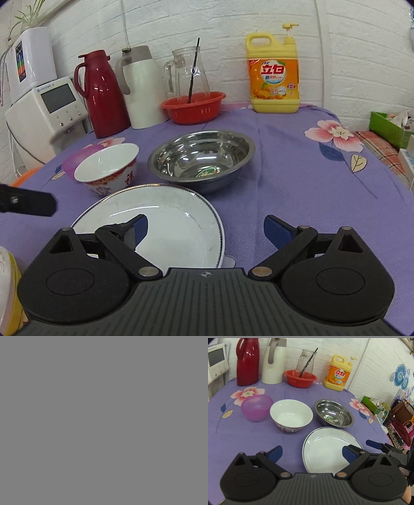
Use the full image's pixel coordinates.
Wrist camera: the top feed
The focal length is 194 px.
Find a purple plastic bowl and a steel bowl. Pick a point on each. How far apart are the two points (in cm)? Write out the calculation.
Purple plastic bowl: at (77, 157), depth: about 35.1 cm
Steel bowl: at (201, 157), depth: about 29.4 cm
Difference in the image plane: about 27.2 cm
Depth difference = 35.1 - 29.4 = 5.7 cm
Total distance = sqrt(difference in the image plane^2 + depth difference^2) = sqrt(27.2^2 + 5.7^2) = 27.8 cm
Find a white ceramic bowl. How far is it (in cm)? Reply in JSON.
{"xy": [108, 165], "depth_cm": 30.7}
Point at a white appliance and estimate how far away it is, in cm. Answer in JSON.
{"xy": [48, 110], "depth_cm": 51.6}
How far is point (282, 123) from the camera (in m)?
0.431
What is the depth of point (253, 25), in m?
0.467
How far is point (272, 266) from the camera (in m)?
0.059
